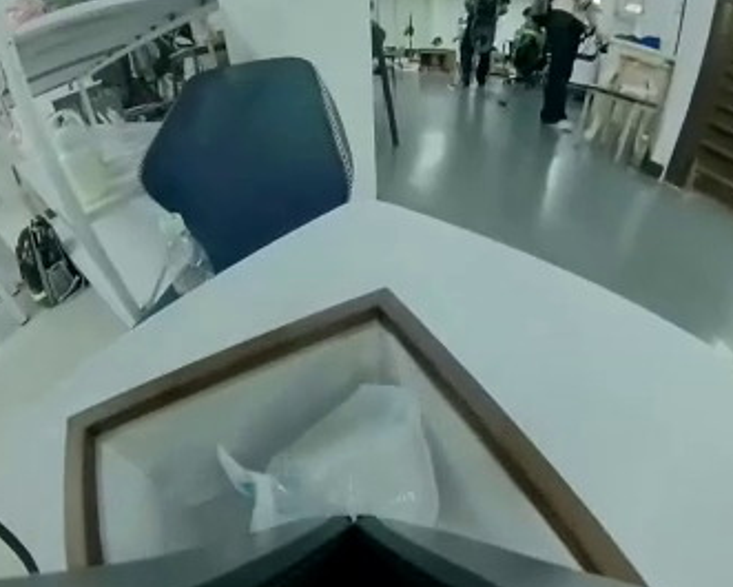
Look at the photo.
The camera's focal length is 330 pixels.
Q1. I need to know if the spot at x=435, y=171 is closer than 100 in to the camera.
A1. Yep.

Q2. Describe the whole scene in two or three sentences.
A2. A dark gripper at the bottom edge points at a crumpled, see-through plastic item inside a brown-rimmed container on a white table. A dark blue chair stands behind the table, with white shelving and a backpack to the left. In the background, people stand in a room with a shiny grey floor.

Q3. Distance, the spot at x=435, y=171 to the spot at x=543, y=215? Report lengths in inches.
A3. It comes to 24.6 in.

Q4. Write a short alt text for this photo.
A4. Clear plastic bag in a brown-rimmed container

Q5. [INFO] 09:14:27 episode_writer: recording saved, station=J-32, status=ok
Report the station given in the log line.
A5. J-32

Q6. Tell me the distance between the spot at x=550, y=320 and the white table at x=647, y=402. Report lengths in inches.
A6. They're about 3.5 in apart.

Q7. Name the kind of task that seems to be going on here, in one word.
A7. Grasping

